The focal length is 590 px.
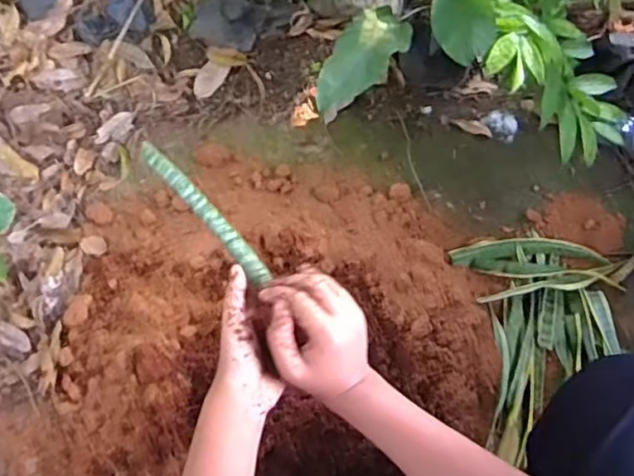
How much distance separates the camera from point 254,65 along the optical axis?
49.32 inches

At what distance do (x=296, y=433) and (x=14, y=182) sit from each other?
72.8 cm

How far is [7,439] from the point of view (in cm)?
93.4

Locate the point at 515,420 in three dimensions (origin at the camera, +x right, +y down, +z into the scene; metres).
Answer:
(0.306, 0.280, 0.902)

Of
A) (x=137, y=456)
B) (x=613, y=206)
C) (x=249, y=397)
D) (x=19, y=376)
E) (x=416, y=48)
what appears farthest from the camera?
(x=416, y=48)

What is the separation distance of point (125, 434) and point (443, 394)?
1.556ft

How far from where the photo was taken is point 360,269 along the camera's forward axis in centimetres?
97.4

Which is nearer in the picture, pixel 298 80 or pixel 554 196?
pixel 554 196

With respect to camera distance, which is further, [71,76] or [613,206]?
[71,76]

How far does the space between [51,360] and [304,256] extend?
0.438 metres

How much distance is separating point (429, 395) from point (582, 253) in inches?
15.92

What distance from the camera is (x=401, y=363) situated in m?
0.903

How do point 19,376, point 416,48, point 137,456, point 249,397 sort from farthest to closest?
point 416,48 → point 19,376 → point 137,456 → point 249,397

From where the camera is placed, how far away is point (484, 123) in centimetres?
122.8

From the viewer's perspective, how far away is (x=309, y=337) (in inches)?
19.86

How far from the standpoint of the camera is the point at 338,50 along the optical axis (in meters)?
0.989

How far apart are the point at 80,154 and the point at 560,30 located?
92.4 cm

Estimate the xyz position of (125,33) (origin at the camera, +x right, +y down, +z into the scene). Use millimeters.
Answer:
(-397, -425, 1256)

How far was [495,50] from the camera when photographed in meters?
0.915

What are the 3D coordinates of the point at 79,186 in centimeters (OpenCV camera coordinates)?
(-45.4, -9.9, 115.9)

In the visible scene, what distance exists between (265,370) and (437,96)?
899 mm

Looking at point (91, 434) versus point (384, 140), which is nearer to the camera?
point (91, 434)

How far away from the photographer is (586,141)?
3.332ft
